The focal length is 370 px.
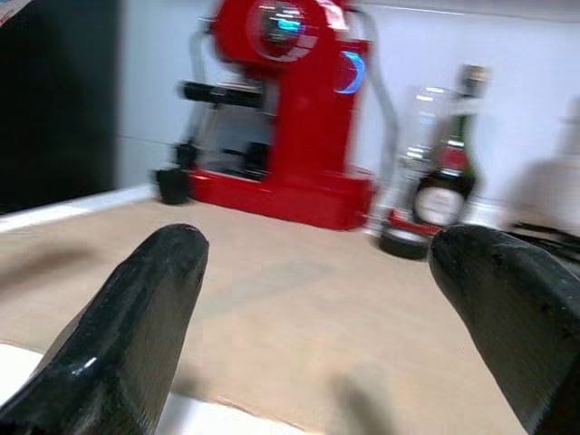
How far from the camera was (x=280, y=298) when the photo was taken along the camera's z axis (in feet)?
0.873

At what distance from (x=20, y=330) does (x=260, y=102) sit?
0.415 metres

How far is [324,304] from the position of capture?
26.7 centimetres

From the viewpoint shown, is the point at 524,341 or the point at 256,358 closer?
the point at 524,341

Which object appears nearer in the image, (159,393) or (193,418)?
(159,393)

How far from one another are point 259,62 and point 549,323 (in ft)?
1.478

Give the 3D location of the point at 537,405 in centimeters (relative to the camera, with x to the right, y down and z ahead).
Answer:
(4.6, 3.5, 6.8)

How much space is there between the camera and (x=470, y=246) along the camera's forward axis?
0.085 m

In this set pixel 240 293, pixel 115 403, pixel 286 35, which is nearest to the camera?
pixel 115 403

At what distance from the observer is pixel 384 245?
413 mm

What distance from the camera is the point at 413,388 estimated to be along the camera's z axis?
191 mm

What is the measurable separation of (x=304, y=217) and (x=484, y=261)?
0.389m

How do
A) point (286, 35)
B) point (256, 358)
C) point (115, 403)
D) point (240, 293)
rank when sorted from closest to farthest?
point (115, 403) < point (256, 358) < point (240, 293) < point (286, 35)

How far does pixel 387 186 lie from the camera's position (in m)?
0.605

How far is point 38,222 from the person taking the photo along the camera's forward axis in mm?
340

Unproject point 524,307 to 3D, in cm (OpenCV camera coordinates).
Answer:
(4.3, 1.7, 6.8)

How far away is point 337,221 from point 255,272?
18.4 centimetres

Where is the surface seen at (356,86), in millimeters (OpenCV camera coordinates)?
(84, -162, 464)

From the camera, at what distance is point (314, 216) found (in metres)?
0.465

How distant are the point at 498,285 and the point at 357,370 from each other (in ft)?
0.468

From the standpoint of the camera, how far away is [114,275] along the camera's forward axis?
0.234 ft

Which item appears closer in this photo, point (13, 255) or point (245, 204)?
point (13, 255)

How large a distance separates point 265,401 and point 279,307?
0.087 m
